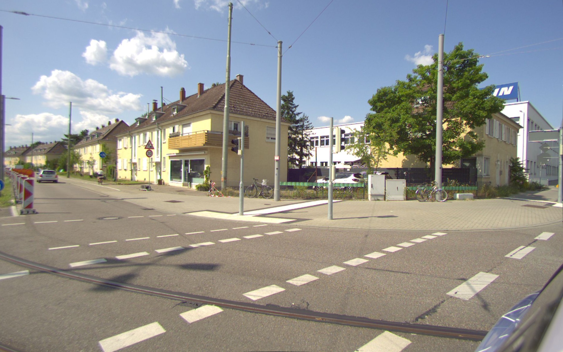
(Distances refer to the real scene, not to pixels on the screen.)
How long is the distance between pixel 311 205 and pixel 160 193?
39.4ft

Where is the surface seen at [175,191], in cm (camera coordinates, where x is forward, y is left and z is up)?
(2255, 790, -142)

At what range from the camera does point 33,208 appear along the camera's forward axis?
11.7 metres

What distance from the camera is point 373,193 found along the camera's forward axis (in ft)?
52.4

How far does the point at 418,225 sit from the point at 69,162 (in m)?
68.1

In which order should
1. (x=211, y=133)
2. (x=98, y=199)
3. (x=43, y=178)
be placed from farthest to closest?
(x=43, y=178) → (x=211, y=133) → (x=98, y=199)

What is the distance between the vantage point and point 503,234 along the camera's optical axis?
25.7 ft

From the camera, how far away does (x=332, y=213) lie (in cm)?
1118

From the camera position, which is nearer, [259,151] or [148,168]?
[259,151]

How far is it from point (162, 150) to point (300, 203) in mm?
21660

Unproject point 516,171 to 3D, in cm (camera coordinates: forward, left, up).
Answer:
(2899, -2375, 8)

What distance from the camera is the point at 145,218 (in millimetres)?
9954

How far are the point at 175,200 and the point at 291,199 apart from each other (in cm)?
637

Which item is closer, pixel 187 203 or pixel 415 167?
pixel 187 203

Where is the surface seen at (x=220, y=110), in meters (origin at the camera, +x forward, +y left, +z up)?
(23.53, 4.66, 4.82)

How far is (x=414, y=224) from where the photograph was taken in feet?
30.0

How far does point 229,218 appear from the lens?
10.3 meters

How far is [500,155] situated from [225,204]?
22792mm

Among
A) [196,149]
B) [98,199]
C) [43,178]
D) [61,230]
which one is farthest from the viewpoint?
[43,178]

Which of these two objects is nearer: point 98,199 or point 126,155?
point 98,199

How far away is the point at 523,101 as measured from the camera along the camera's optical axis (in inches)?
1420

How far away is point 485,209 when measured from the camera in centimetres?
1276

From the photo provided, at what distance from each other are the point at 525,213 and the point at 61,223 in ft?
54.7
